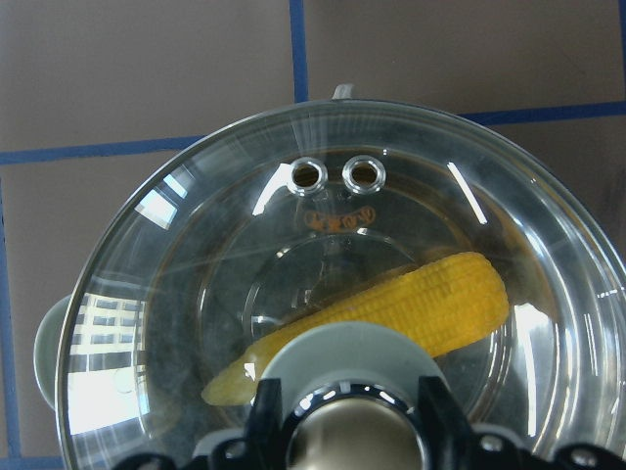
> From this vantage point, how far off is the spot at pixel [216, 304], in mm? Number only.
272
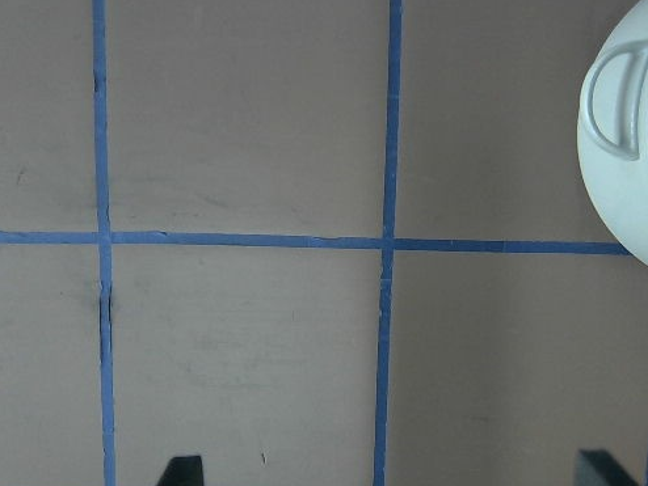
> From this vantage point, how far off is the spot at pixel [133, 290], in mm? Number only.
525
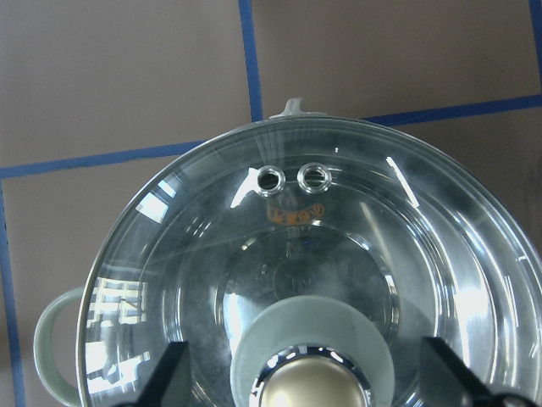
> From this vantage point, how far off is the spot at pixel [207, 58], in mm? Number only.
338
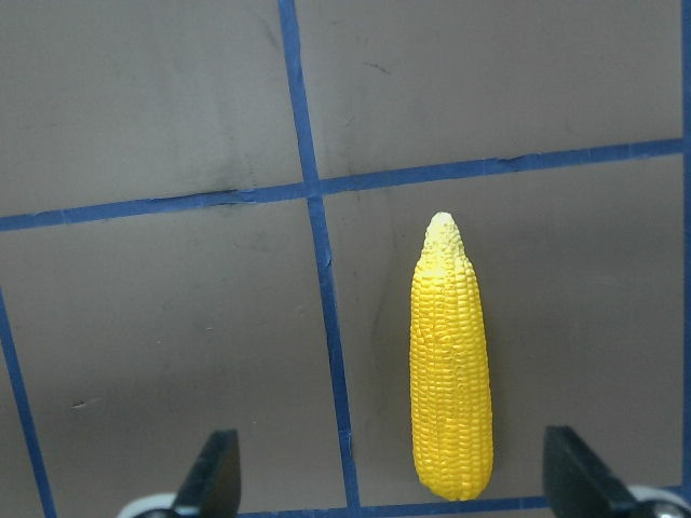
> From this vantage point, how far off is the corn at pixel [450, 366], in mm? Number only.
299
